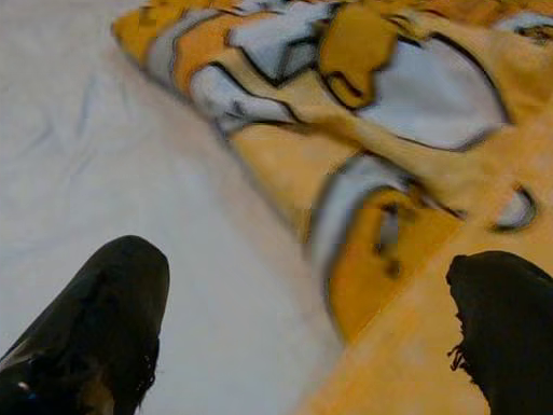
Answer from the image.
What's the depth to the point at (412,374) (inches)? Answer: Looks like 7.6 in.
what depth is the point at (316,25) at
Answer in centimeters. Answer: The depth is 31.8 cm.
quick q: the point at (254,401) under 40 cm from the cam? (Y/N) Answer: Y
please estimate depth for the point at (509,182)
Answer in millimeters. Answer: That's 253 mm.
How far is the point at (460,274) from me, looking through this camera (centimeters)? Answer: Depth: 10.1 cm.
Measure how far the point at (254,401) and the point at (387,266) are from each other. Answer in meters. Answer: About 0.096 m, straight-line.
